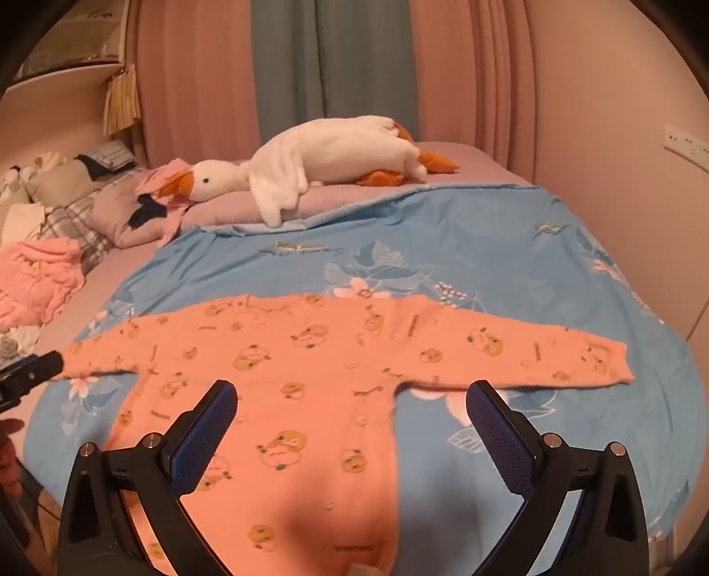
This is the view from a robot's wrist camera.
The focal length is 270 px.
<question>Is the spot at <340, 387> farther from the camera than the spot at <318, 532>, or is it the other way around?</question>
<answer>The spot at <340, 387></answer>
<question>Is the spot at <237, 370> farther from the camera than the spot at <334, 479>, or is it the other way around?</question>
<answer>The spot at <237, 370></answer>
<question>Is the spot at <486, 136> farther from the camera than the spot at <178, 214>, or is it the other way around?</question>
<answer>The spot at <486, 136></answer>
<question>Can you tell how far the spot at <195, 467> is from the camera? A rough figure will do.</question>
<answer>0.07 m</answer>
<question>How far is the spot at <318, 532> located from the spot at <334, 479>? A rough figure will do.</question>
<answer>0.05 m</answer>
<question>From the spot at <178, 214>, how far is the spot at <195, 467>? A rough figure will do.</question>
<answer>0.87 m</answer>
